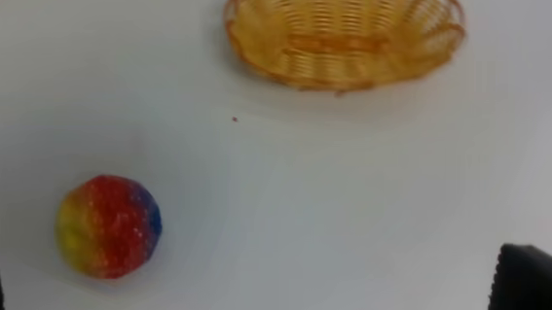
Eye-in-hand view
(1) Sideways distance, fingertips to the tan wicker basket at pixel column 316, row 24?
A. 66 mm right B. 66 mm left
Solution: A
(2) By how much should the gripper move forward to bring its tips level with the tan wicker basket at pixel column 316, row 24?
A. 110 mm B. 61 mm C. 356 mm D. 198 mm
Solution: C
